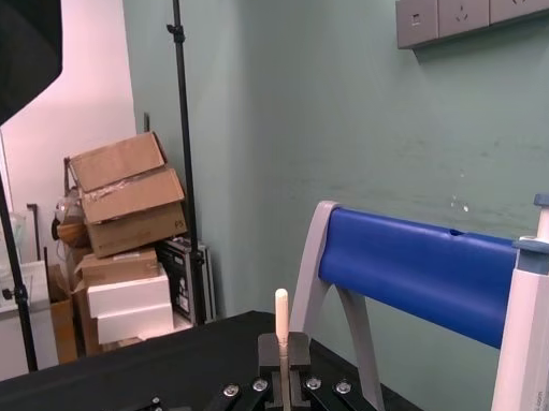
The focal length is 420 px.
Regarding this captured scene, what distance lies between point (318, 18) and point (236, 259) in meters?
0.899

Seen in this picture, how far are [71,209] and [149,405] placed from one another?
1807mm

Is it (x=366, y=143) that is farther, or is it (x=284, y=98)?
(x=284, y=98)

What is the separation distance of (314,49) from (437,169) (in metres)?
0.445

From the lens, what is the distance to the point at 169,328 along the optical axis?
67.06 inches

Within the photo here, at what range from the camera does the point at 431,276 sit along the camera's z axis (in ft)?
1.042

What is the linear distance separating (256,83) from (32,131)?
5.495ft

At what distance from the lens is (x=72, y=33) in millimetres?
2369

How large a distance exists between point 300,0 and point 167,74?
1.132 m

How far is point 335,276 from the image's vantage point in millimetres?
398

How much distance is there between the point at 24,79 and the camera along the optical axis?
1.028m

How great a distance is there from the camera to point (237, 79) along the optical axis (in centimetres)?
137.0

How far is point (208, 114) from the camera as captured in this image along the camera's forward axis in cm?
159.7

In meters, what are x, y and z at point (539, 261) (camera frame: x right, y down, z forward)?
(0.144, 0.030, 0.234)

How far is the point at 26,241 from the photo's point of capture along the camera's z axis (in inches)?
91.97

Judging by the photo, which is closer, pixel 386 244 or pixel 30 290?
pixel 386 244

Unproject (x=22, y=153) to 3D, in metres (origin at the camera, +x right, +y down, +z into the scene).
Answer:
(-1.420, -0.290, 2.303)

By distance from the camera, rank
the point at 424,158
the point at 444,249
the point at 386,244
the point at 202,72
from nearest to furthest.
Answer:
the point at 444,249 → the point at 386,244 → the point at 424,158 → the point at 202,72

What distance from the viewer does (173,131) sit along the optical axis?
2.035 m

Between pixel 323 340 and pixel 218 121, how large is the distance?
2.770ft

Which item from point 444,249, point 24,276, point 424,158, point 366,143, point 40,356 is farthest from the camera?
point 24,276

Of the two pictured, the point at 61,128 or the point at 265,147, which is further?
the point at 61,128

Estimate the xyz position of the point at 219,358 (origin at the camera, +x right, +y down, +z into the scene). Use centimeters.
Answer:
(-8.6, 24.0, 66.5)
